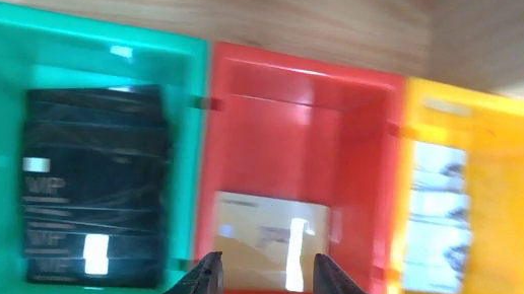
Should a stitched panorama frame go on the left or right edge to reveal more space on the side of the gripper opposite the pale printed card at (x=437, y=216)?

left

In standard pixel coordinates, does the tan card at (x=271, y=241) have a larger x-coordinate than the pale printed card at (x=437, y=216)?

no

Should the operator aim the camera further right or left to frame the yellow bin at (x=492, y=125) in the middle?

right

